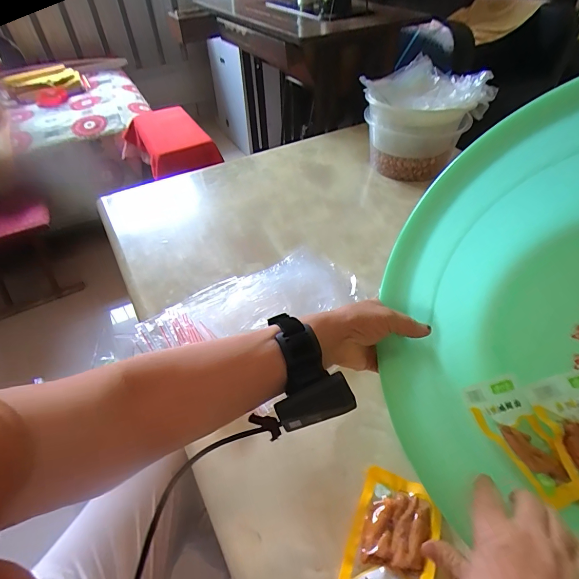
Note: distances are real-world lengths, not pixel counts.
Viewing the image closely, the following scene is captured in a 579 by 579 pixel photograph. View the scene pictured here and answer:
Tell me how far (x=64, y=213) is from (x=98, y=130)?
12.78 inches

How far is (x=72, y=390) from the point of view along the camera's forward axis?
0.258 metres

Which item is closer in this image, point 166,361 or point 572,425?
point 166,361

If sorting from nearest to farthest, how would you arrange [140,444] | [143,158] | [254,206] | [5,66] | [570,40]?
[140,444]
[254,206]
[143,158]
[5,66]
[570,40]

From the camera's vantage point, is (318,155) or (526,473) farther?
(318,155)

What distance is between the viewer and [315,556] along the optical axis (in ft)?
1.230

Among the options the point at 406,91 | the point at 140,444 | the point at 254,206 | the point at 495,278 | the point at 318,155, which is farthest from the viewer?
the point at 318,155

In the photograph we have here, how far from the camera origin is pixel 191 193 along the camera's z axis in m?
0.998

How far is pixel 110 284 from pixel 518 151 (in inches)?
56.38

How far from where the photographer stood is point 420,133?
0.820 meters

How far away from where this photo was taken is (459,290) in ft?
1.503

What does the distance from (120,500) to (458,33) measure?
181.2cm

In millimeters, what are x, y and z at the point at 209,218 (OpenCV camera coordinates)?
(-176, -157, 802)

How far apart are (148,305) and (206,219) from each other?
26.2 centimetres

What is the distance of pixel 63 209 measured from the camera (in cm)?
128.6

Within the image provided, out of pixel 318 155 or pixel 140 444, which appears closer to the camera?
pixel 140 444

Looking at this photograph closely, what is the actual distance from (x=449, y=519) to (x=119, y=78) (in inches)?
77.43

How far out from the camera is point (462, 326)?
0.469m

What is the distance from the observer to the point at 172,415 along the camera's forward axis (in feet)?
0.976

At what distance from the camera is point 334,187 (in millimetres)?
891

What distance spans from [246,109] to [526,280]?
206.6 centimetres

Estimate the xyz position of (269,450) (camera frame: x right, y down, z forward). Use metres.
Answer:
(-0.024, 0.193, 0.441)

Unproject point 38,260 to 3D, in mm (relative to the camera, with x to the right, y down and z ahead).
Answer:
(-923, -107, 1334)
